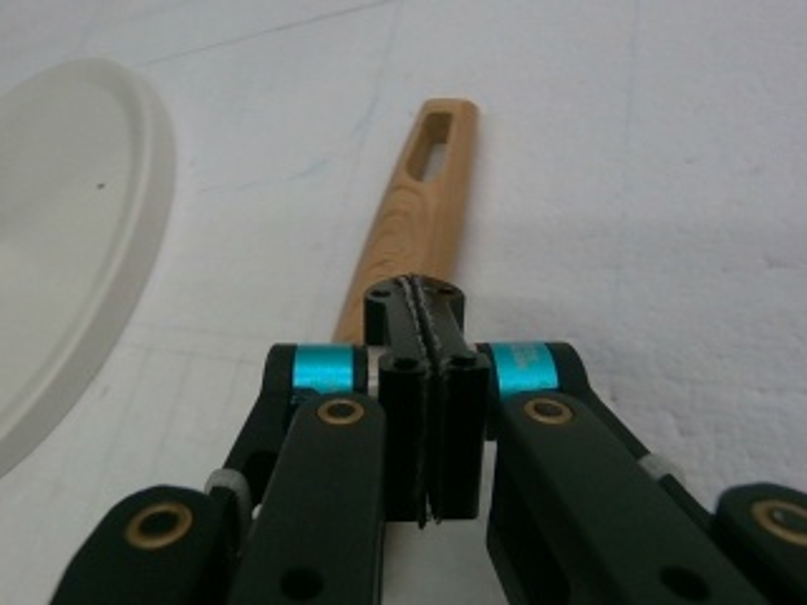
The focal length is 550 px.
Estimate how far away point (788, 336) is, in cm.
9.9
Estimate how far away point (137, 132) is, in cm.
20.7
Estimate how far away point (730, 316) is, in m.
0.105
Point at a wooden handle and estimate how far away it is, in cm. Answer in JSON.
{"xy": [414, 238], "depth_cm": 12.5}
